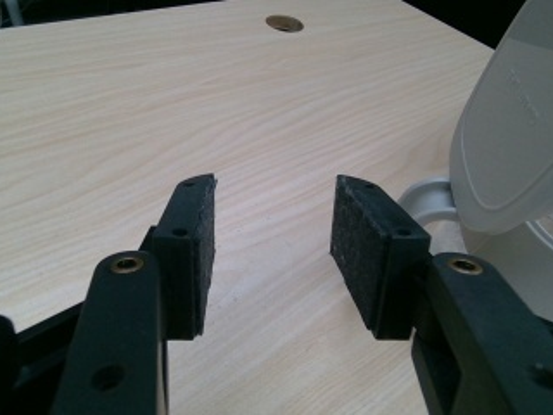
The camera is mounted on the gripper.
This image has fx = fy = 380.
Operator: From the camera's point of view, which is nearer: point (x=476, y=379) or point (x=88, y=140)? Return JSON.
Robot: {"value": "point (x=476, y=379)"}
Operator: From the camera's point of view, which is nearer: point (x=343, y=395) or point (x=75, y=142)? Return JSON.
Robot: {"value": "point (x=343, y=395)"}
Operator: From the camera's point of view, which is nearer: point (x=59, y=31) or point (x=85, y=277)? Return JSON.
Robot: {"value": "point (x=85, y=277)"}
